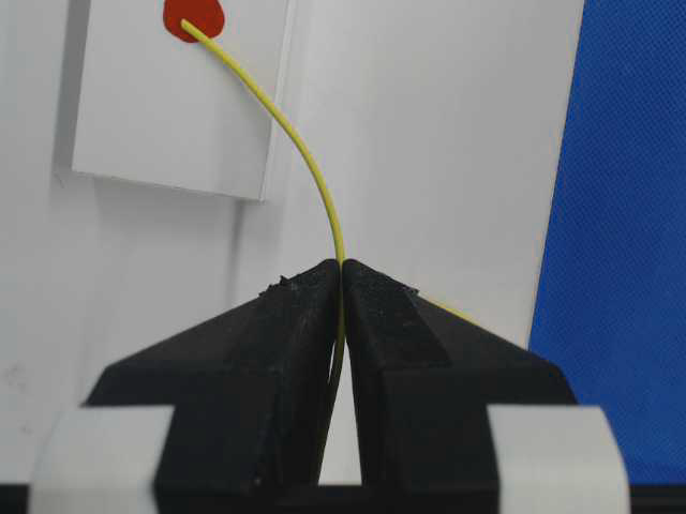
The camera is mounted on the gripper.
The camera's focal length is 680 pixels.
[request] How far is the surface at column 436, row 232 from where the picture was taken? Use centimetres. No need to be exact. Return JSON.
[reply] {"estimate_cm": 22}
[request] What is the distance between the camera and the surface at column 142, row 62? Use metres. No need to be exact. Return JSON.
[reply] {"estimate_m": 0.19}
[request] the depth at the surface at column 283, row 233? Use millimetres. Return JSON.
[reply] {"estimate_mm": 216}
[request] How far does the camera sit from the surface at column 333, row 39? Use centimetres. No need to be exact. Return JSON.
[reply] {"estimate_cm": 21}
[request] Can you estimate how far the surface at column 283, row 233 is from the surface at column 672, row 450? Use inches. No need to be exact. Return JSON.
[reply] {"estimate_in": 6}
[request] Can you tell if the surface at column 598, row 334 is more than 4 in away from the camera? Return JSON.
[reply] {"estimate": true}
